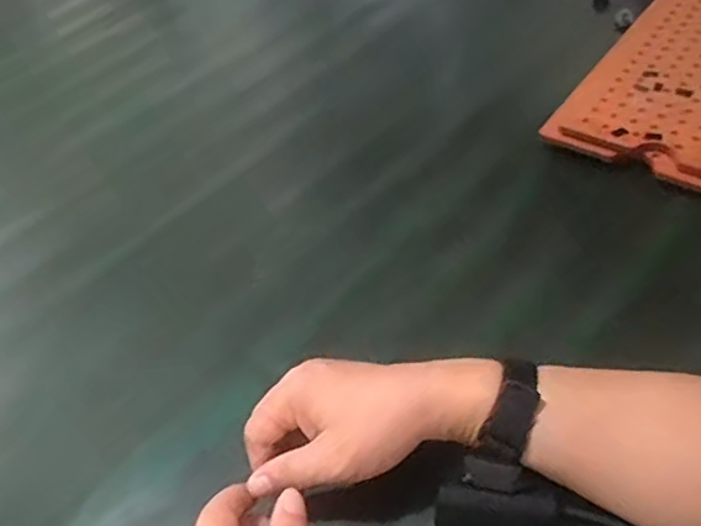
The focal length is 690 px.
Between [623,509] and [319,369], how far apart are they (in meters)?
0.192

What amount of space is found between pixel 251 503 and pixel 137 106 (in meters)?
0.899

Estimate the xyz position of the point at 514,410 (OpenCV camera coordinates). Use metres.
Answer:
(0.091, 0.083, 0.375)

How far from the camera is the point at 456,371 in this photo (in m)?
0.402

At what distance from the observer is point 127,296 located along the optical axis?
1.876 ft

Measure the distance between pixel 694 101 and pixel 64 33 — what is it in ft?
3.126

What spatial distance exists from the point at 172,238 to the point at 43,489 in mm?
218

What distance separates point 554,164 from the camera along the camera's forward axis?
0.604 metres

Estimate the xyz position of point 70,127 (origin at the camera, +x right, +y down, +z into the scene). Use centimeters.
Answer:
(-44.4, -21.5, 117.7)

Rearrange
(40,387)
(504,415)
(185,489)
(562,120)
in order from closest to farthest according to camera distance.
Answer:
1. (504,415)
2. (185,489)
3. (40,387)
4. (562,120)

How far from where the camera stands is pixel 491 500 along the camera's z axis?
379 millimetres

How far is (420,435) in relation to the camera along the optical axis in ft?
1.272

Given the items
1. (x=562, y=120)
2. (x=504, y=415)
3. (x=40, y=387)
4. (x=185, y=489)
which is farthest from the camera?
(x=562, y=120)

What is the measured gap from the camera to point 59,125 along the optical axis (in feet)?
3.840

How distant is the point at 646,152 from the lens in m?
0.571

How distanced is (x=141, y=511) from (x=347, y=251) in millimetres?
245

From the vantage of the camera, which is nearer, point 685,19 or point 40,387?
point 40,387

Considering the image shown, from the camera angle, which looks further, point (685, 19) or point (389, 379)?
point (685, 19)

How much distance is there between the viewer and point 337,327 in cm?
54.1

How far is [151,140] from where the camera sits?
1.180m

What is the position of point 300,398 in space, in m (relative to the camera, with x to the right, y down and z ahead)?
(-0.028, 0.077, 0.396)

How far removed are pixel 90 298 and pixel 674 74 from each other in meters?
0.550

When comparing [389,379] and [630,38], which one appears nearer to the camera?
[389,379]
